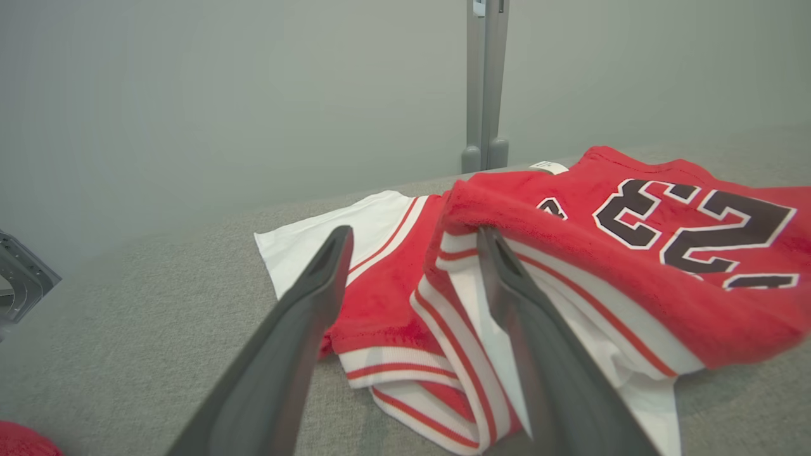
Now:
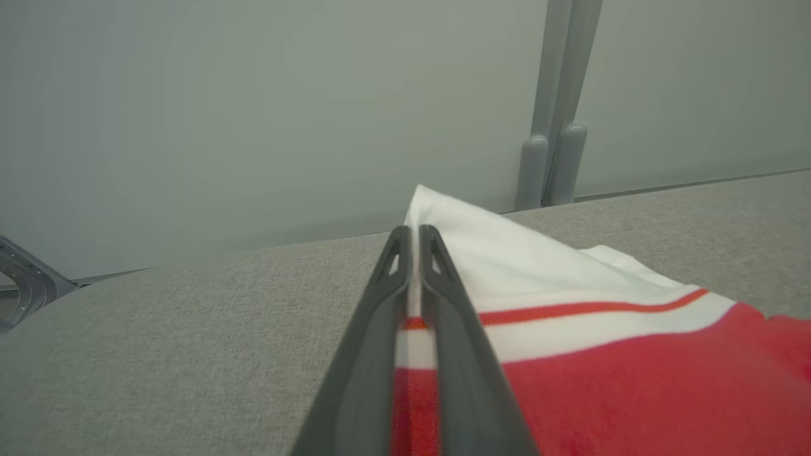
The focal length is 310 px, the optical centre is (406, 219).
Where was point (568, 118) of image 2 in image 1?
[493, 134]
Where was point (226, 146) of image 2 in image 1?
[230, 162]
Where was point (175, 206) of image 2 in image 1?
[180, 217]
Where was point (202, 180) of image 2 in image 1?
[206, 192]
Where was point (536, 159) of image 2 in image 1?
[472, 164]
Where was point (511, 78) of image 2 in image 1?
[446, 105]
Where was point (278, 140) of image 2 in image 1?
[273, 156]
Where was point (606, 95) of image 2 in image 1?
[516, 115]
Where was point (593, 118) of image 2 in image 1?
[511, 132]
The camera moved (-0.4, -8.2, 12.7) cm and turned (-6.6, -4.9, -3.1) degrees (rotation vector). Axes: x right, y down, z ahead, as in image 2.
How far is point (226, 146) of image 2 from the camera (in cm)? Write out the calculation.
Same point in image 1: (230, 162)
Lens distortion: small
Without the rotation = (230, 162) rotated by (6.6, 4.9, 3.1) degrees = (263, 119)
Disparity in x = 263 - 226 = 37 px
Pixels from centre = 263 - 406 = -143 px
Depth = (focal length * move right - pixels from centre * move ahead) / disparity = (310 * (-0.4) - (-143) * 12.7) / 37 = (-124 - (-1816.1)) / 37 = 1692.1 / 37 = 45.7 cm
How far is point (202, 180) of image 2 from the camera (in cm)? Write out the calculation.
Same point in image 1: (206, 192)
Lens distortion: small
Without the rotation = (206, 192) rotated by (6.6, 4.9, 3.1) degrees = (241, 148)
Disparity in x = 241 - 202 = 39 px
Pixels from centre = 241 - 406 = -165 px
Depth = (focal length * move right - pixels from centre * move ahead) / disparity = (310 * (-0.4) - (-165) * 12.7) / 39 = (-124 - (-2095.5)) / 39 = 1971.5 / 39 = 50.6 cm
